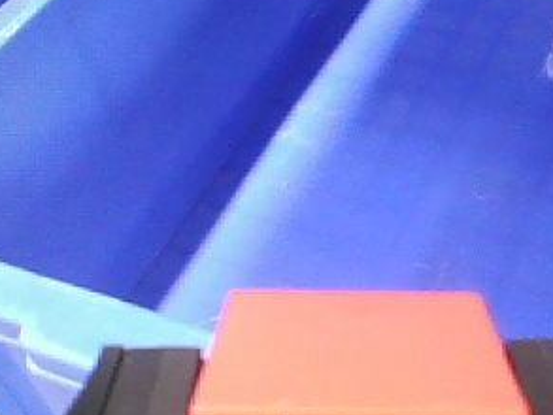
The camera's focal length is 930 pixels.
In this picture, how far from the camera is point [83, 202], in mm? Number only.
452
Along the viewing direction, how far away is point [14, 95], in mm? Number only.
399
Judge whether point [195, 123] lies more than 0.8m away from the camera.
nope
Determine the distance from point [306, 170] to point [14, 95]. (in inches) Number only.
7.4
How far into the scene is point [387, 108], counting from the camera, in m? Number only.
0.557
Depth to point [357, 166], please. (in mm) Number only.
529
